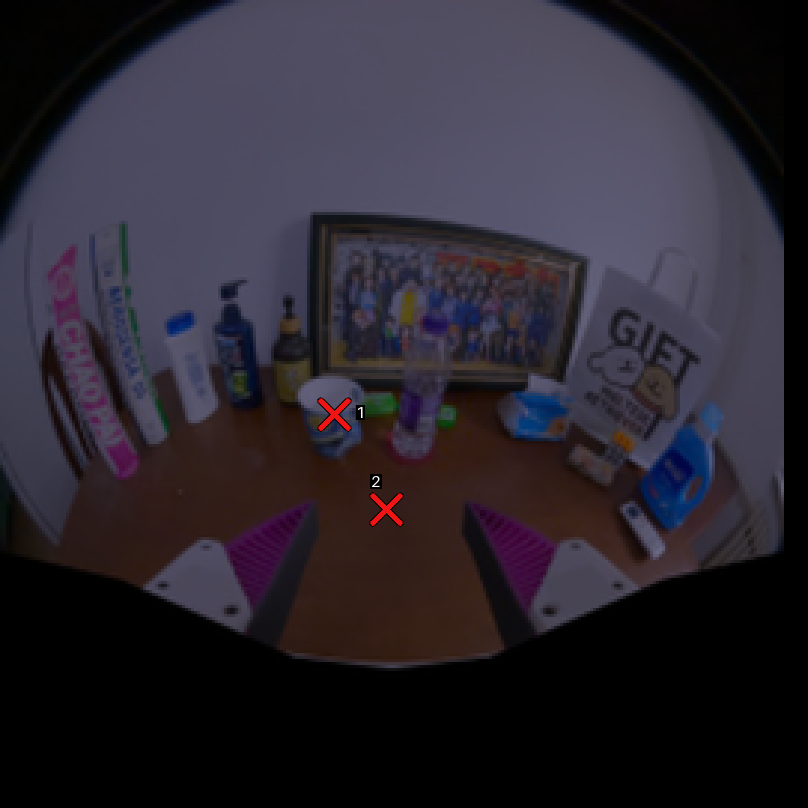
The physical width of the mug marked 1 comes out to seventy-seven millimetres.
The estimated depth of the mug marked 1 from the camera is three hundred ninety-four millimetres.
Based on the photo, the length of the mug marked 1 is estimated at one hundred twenty-three millimetres.
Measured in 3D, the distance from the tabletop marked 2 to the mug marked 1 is one hundred forty-nine millimetres.
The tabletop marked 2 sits four hundred one millimetres from the camera.
